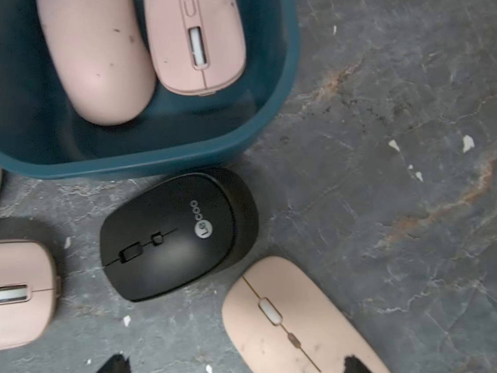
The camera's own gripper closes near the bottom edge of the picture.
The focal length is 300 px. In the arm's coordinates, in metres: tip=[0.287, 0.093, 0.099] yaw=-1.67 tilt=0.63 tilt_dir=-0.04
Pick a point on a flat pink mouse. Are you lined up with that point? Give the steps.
Flat pink mouse: pixel (287, 338)
Where the gripper would land if it went straight down: (244, 320)
Gap right in the picture ≈ 0.023 m
Gap up in the picture ≈ -0.008 m
Picture right, in the arm's axes = (cos(yaw), sin(yaw)) = (cos(-1.67), sin(-1.67)) = (-0.099, -0.995)
Picture up, in the arm's axes = (-sin(yaw), cos(yaw)) = (0.995, -0.099)
Move = gap right · picture right + gap up · picture up = 0.023 · (-0.099, -0.995) + (-0.008) · (0.995, -0.099) = (-0.010, -0.022) m
Goal = tip + move = (0.287, 0.093) + (-0.010, -0.022) = (0.277, 0.071) m
Length of the move = √((-0.010)² + (-0.022)²) = 0.024 m
Lined up (within 0.02 m)? 0.024 ≥ 0.02, so no
